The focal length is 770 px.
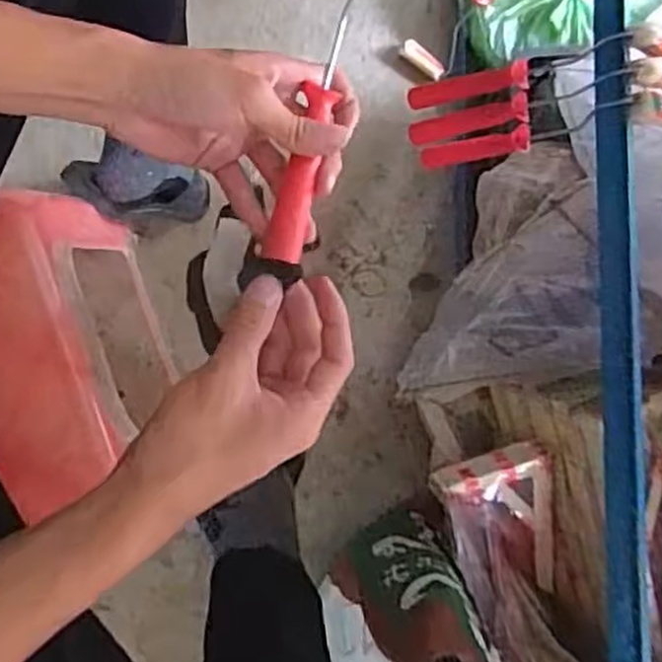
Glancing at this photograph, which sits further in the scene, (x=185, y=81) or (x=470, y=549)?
(x=470, y=549)

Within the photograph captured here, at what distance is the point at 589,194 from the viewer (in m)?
0.714

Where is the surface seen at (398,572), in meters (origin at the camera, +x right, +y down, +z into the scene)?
(0.058, 0.225, 0.822)

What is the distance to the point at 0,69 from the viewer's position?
1.176ft

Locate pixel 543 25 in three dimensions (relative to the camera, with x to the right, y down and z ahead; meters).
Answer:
(0.261, -0.386, 0.951)

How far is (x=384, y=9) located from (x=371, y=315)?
0.414 metres

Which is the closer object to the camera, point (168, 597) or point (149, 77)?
point (149, 77)

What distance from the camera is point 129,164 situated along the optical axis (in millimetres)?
730

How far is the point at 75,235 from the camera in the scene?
646 mm

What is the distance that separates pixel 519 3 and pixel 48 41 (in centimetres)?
74.3

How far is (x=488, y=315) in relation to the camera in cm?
82.6

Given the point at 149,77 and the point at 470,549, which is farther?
the point at 470,549

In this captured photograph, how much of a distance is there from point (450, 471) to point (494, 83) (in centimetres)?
39.9

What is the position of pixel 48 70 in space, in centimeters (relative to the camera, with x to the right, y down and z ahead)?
(-14.6, -13.4, 36.7)

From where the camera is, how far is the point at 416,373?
891mm

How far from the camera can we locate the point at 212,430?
1.312ft

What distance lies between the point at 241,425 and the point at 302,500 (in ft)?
2.005

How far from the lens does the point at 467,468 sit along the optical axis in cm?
84.7

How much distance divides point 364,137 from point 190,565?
56.5cm

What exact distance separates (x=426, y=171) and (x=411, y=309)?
0.587 feet

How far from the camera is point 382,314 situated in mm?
997

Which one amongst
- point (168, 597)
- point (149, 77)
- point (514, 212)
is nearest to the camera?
point (149, 77)

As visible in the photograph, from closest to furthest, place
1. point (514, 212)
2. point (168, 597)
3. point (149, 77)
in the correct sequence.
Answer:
point (149, 77), point (514, 212), point (168, 597)
